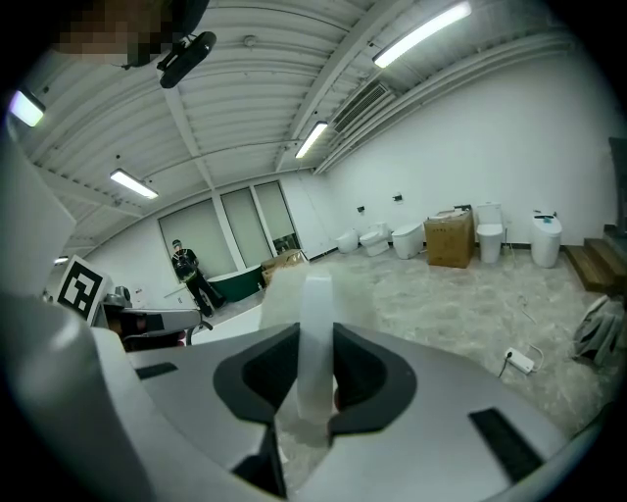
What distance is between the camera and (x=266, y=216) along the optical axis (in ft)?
13.031

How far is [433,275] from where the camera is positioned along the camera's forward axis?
1.666 metres

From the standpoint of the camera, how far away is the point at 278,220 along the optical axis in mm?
4124

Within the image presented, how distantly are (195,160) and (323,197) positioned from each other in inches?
140.13

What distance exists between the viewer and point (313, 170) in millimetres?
4434

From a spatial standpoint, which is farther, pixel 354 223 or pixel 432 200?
pixel 354 223

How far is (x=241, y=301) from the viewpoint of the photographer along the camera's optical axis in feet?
9.695

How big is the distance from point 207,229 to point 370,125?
4356mm

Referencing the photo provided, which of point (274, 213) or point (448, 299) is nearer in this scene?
point (448, 299)

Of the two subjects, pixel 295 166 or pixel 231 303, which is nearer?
pixel 231 303

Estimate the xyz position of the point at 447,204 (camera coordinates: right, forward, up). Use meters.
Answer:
(2.240, 2.018, 0.819)

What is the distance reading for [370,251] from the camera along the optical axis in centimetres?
311.5

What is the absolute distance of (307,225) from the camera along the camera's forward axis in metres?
4.372

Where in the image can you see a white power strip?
(519,362)

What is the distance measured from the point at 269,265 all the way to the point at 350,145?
3282 mm

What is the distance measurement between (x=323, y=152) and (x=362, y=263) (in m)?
3.166

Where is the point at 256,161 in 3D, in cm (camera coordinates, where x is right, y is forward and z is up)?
(-147.7, 309.6, 217.7)

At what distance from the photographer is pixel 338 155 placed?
3.357 metres
